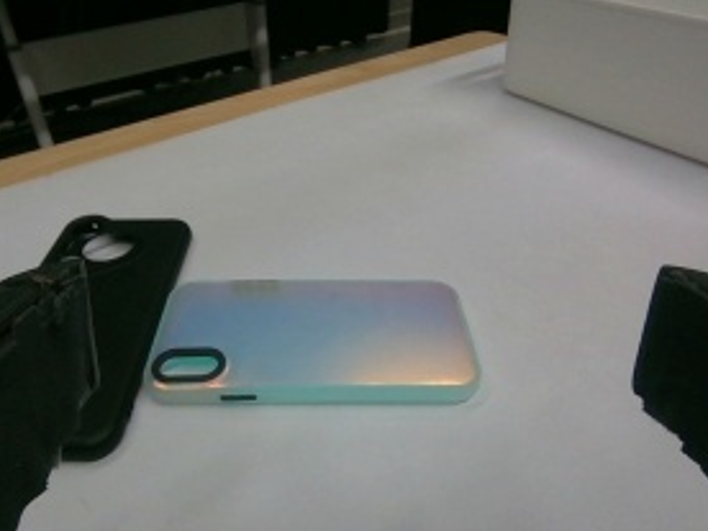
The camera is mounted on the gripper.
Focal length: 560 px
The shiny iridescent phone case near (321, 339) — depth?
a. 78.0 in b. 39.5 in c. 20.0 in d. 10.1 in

d. 10.1 in

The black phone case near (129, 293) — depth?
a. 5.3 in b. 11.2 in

b. 11.2 in

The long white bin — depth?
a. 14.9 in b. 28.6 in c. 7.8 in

a. 14.9 in

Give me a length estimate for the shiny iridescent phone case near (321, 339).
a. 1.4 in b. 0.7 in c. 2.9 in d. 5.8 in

d. 5.8 in

